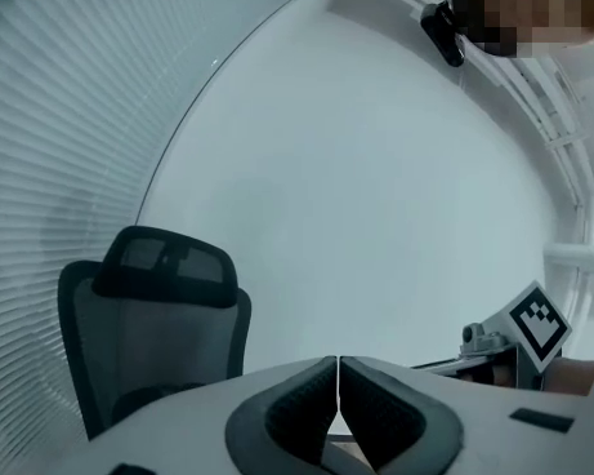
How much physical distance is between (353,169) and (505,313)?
0.82 meters

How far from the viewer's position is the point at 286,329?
2.456 ft

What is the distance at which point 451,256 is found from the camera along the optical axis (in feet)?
2.79

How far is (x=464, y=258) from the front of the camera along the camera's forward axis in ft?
2.82

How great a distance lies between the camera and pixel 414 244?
830mm

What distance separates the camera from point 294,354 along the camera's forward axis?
29.17 inches

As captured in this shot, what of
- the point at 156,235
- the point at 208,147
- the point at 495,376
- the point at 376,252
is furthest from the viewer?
the point at 376,252

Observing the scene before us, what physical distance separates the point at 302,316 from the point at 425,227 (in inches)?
29.07

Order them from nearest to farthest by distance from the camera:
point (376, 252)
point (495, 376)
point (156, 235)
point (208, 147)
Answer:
1. point (495, 376)
2. point (156, 235)
3. point (208, 147)
4. point (376, 252)

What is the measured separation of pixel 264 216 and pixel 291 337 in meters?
0.50

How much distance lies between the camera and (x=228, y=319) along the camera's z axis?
22.40 inches

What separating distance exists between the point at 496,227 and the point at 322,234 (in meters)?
1.24

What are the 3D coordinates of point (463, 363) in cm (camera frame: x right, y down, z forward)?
(12.5, 9.6, 9.7)

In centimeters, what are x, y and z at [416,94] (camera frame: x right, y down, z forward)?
(66.2, -88.2, 90.0)

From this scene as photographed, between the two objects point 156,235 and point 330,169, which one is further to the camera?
point 330,169

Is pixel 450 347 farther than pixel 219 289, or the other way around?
pixel 450 347

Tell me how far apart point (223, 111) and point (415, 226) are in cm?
96.3

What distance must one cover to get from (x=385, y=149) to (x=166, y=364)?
1150 millimetres

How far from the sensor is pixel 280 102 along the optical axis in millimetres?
808

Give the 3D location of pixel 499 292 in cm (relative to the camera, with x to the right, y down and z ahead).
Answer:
(140.7, 35.7, 88.3)

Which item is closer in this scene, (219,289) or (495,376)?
(495,376)

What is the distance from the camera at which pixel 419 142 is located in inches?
34.35

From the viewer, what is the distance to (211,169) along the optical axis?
0.71m
